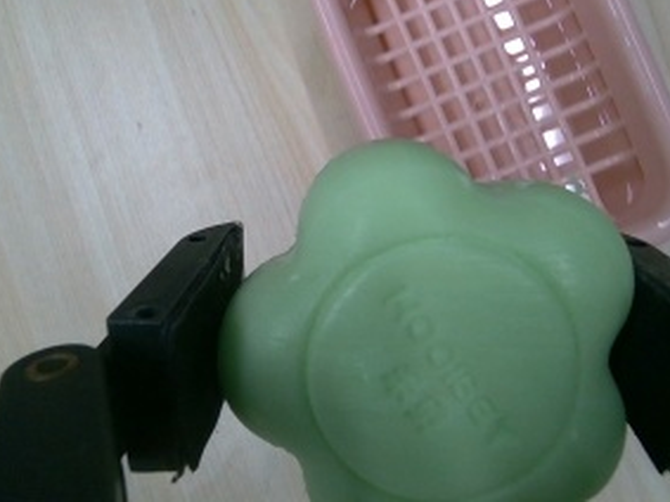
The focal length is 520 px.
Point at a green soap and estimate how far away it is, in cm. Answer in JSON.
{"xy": [417, 335], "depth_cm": 6.7}
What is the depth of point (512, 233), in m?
0.070
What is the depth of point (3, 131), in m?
0.189
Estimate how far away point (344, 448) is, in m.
0.070
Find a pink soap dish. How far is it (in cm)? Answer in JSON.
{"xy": [491, 53], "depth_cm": 16.5}
